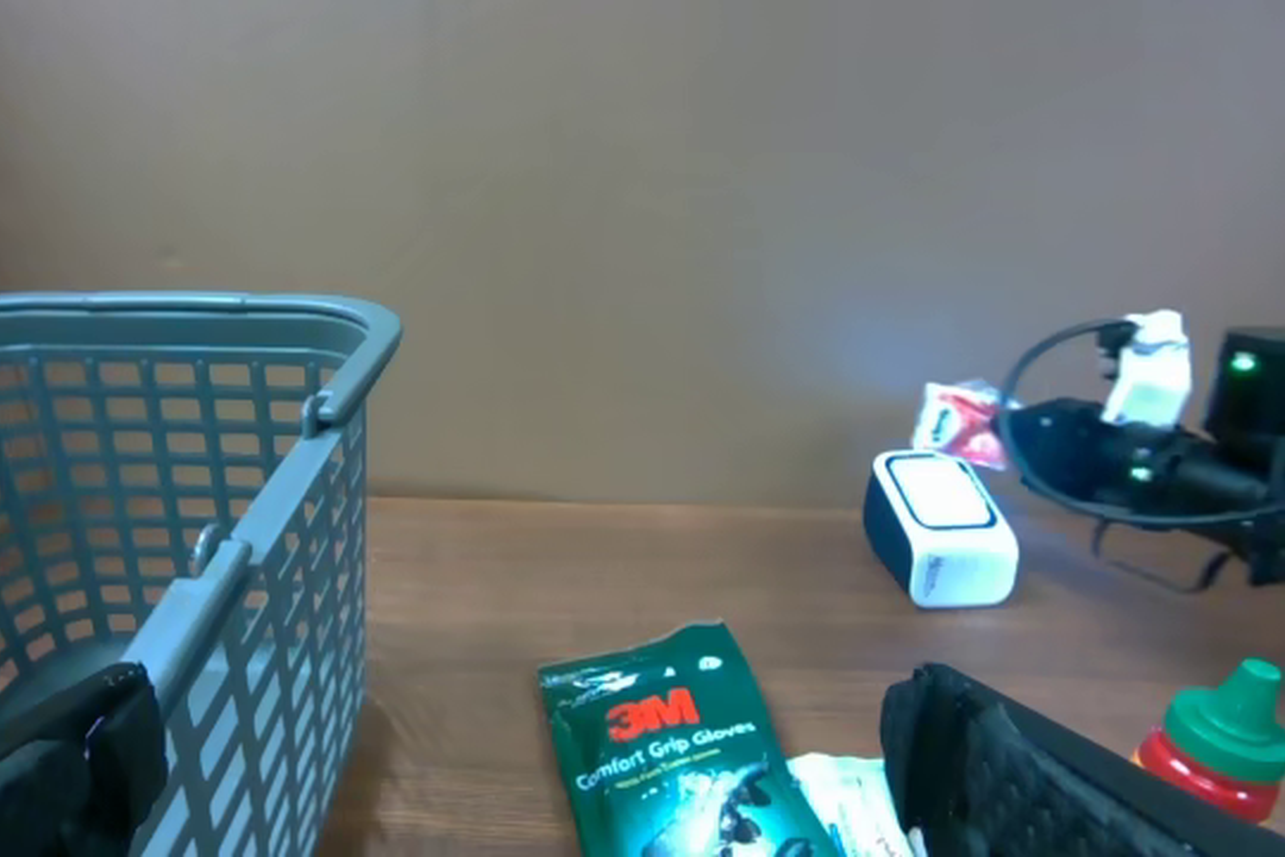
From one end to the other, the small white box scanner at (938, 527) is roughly 145 mm.
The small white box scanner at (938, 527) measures 102 mm across.
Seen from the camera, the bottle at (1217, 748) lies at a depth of 318 mm.
